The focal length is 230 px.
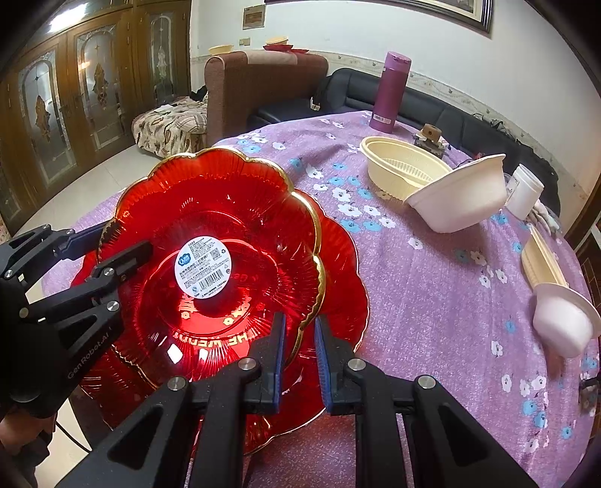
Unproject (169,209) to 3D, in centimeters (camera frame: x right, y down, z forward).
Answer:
(-9.7, -3.8, 15.4)

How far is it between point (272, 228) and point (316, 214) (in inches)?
1.41

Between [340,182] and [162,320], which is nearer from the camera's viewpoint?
[162,320]

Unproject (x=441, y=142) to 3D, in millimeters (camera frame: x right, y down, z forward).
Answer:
(362, -290, 438)

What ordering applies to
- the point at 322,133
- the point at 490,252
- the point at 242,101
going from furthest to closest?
the point at 242,101 → the point at 322,133 → the point at 490,252

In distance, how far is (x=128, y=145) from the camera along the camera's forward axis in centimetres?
205.7

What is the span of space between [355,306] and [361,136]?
1.423 feet

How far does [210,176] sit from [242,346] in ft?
0.39

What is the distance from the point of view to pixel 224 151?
14.0 centimetres

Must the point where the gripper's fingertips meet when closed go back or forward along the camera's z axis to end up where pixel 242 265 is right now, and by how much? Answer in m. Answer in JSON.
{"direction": "forward", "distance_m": 0.030}

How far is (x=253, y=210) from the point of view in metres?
0.16

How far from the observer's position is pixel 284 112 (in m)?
1.19

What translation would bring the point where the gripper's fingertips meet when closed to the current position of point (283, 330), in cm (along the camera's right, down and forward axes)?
(-0.7, -0.4, -2.9)

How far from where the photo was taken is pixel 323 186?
27.6 cm

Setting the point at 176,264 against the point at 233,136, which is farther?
the point at 233,136

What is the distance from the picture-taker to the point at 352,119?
482 mm

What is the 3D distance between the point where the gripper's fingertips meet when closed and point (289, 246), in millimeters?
49

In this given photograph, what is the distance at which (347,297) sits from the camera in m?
0.13

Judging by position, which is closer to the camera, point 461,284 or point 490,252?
point 461,284

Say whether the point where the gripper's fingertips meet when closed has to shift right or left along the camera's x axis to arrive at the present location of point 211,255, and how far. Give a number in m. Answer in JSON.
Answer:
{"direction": "left", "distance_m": 0.059}

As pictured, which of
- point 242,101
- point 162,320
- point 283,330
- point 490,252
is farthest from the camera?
point 242,101

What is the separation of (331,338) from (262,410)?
0.04 m

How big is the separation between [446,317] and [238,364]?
188 millimetres

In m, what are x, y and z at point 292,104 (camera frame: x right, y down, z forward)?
(-0.028, -1.016, 1.276)

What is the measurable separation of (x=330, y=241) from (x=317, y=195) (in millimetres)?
131

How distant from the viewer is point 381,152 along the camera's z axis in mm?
300

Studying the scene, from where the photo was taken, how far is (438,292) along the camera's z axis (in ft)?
0.63
